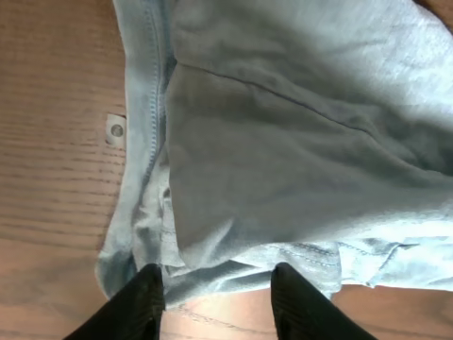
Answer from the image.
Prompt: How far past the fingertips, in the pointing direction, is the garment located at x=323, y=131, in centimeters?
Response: 8.2cm

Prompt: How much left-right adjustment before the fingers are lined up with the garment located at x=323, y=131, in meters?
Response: 0.056m right

